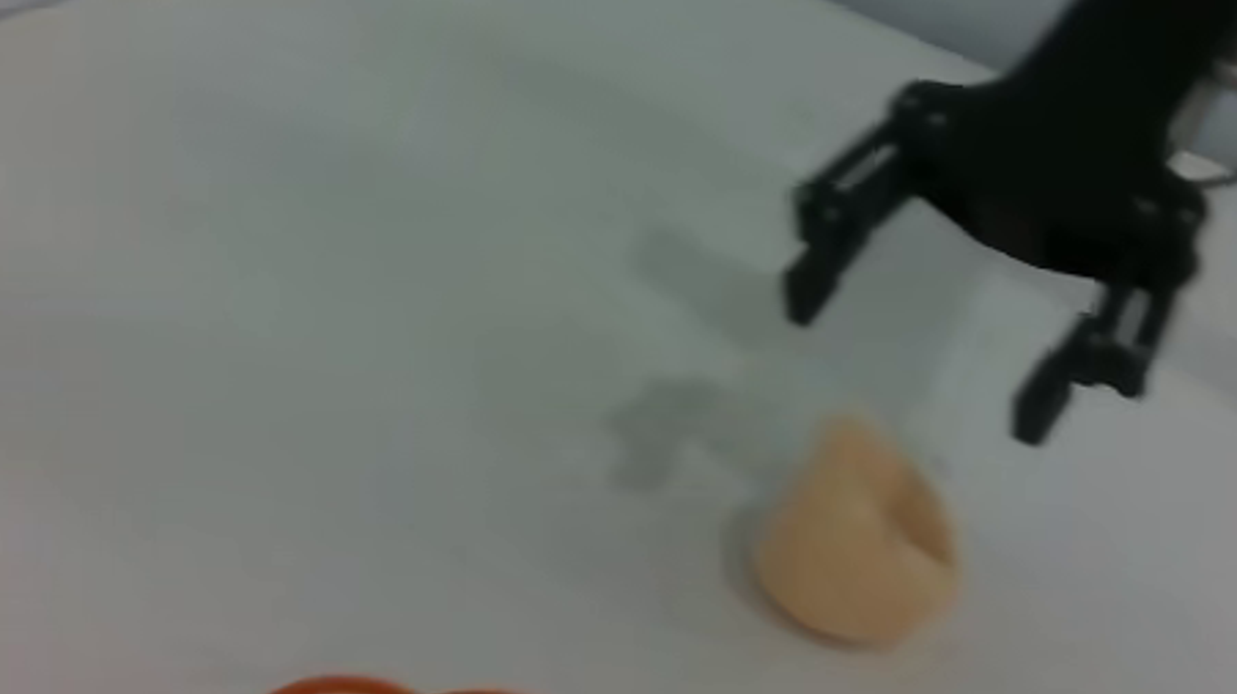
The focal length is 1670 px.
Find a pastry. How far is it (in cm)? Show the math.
Position in the image: (854, 536)
Endpoints: (790, 480), (931, 621)
Span in pixels = √((931 − 790)² + (621 − 480)²) = 199 px
True span ≈ 5.0 cm
Distance = focal length × true span ÷ span in pixels = 1670 × 5.0 ÷ 199 = 42.0 cm
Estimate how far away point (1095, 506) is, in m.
0.531
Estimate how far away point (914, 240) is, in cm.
66.3
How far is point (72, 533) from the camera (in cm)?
38.5
